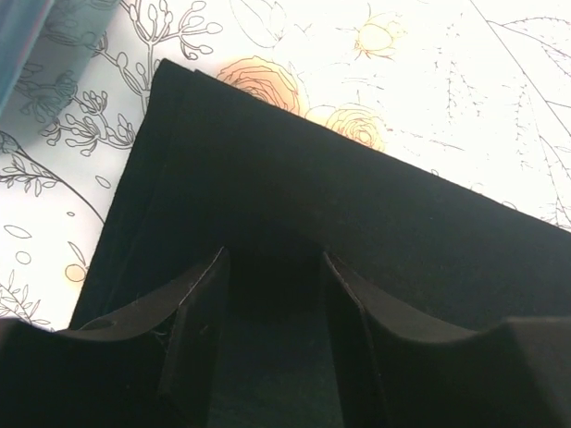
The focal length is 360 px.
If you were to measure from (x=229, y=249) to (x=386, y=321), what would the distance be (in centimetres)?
9.0

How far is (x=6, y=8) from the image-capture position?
0.061 meters

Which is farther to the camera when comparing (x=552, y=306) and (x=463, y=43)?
(x=552, y=306)

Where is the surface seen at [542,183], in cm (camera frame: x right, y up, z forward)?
(10.8, 1.3, 15.3)

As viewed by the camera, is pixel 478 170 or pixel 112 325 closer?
pixel 112 325

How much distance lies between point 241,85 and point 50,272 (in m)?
0.112

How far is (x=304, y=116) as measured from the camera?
14.4 cm

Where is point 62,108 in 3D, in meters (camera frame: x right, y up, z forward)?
(-0.088, 0.041, 0.139)

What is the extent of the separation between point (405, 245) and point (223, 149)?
0.286 ft

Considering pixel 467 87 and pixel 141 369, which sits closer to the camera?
pixel 141 369

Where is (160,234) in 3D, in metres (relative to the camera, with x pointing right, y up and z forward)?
(-0.053, -0.009, 0.152)

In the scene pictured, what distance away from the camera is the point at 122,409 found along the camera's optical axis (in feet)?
0.195

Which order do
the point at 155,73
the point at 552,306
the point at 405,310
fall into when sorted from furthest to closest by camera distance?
1. the point at 552,306
2. the point at 155,73
3. the point at 405,310

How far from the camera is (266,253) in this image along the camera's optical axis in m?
0.157

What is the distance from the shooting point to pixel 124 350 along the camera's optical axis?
0.193 feet

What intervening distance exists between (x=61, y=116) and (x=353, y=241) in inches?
5.09

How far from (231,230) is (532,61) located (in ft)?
0.453

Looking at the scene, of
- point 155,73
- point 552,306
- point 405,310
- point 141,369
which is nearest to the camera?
point 141,369

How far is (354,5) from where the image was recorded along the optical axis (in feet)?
0.451

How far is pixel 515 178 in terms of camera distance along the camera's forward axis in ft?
0.501

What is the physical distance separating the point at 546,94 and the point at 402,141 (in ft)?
0.198

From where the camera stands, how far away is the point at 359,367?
89mm

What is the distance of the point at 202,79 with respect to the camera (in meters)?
0.139
